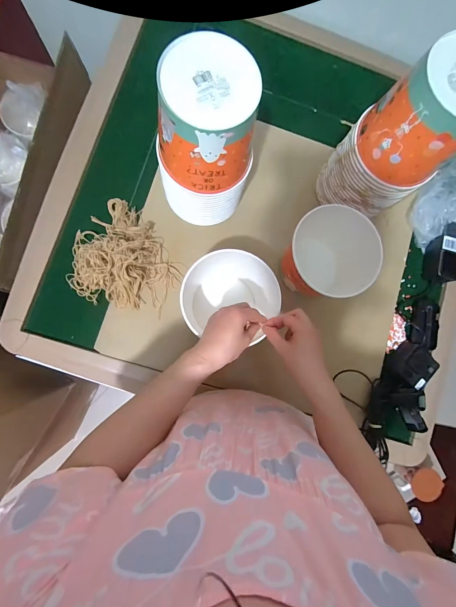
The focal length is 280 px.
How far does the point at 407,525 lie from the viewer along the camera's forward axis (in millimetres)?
322

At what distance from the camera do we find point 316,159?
610 mm

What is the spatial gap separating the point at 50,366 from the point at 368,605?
22.09 inches

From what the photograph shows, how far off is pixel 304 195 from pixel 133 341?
0.49 metres

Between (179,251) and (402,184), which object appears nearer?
(402,184)

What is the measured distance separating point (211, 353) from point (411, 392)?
1.573 feet

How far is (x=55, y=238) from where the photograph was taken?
0.55 metres

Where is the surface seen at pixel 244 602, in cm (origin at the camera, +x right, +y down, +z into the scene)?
(1.0, 18.6, 16.8)

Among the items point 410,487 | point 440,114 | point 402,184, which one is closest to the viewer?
point 440,114

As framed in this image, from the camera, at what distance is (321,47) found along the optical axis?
26.10 inches

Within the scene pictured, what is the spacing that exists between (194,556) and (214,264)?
46.5cm

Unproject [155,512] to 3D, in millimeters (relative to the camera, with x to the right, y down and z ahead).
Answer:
(-56, 163, 211)

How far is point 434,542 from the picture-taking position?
919 mm

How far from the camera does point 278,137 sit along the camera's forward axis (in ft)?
2.01

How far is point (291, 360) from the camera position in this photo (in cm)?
38.8

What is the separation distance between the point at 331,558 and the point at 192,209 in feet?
1.80

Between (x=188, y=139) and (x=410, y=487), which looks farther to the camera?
(x=410, y=487)

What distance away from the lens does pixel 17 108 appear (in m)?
0.82

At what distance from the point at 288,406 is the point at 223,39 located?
544mm

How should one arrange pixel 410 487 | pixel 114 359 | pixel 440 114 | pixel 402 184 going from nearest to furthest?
pixel 440 114, pixel 402 184, pixel 114 359, pixel 410 487

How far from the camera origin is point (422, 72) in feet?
1.17

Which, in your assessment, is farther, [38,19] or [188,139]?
[38,19]

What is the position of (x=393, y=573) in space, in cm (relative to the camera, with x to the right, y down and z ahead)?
(13.0, 21.3, 21.4)
